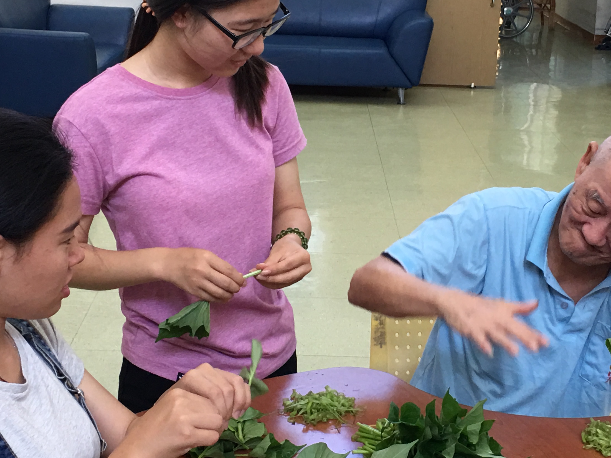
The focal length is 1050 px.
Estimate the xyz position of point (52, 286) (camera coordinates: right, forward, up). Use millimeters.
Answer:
(-344, 1462, -78)

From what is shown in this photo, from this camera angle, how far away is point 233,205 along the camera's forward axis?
2.02m

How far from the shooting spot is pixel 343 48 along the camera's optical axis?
8584 millimetres

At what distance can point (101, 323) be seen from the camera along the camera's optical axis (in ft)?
13.9

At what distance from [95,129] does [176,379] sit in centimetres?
51

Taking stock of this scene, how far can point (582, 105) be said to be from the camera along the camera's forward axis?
9019 mm

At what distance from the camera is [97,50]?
792 cm

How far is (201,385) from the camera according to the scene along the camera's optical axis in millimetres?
1536

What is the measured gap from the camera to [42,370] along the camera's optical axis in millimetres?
1573

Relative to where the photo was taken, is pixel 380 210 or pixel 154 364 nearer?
pixel 154 364

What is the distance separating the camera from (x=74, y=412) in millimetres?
1580

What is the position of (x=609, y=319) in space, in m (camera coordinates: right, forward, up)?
(0.64, 2.16, -0.19)

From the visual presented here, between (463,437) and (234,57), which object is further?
(234,57)

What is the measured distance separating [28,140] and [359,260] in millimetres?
3631

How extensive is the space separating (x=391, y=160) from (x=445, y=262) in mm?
4774

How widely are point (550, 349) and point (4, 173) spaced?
1.22 meters

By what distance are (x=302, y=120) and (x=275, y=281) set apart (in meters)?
6.11

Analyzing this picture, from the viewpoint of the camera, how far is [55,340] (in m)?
1.70

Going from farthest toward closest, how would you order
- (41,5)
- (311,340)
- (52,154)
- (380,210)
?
(41,5), (380,210), (311,340), (52,154)

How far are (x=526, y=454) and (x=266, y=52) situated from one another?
7.16m

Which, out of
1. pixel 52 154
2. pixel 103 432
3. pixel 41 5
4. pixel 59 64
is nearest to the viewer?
pixel 52 154

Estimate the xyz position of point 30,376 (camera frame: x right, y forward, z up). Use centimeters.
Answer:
(-39, 154, -21)

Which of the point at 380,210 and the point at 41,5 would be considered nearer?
the point at 380,210
